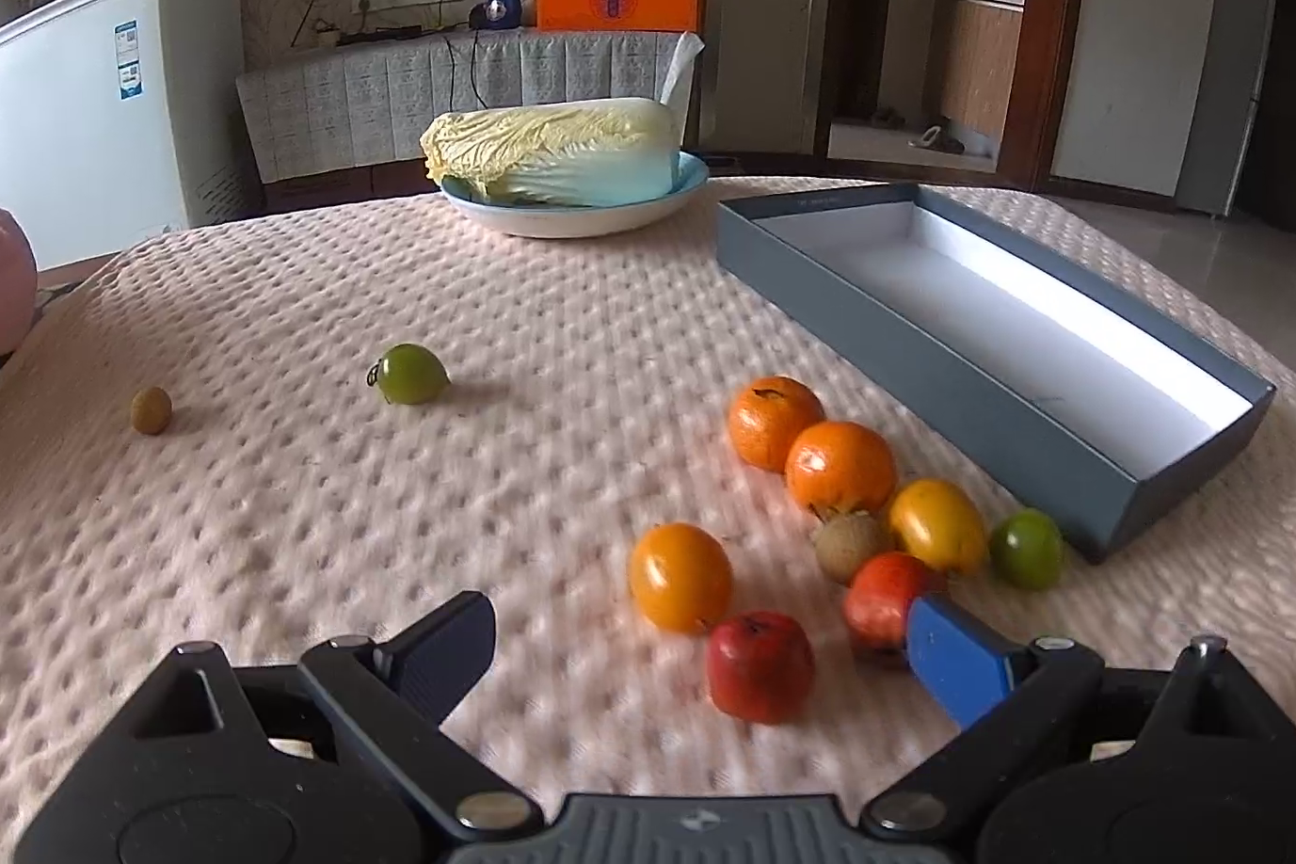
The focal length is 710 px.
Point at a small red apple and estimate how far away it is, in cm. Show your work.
Location: (760, 661)
Edge pixels: (706, 667), (813, 667)
Apparent size = 813 - 706 = 107 px
Actual size ≈ 2.9 cm
Depth = focal length × actual size / apparent size = 710 × 2.9 / 107 = 19.2 cm
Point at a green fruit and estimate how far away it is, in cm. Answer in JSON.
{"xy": [409, 376], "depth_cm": 29.1}
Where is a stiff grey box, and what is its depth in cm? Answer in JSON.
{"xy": [1083, 397], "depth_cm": 33.3}
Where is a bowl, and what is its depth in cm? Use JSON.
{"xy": [514, 218], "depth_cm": 43.0}
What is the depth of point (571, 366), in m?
0.33
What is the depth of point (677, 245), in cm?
46.1
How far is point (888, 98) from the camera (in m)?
3.26
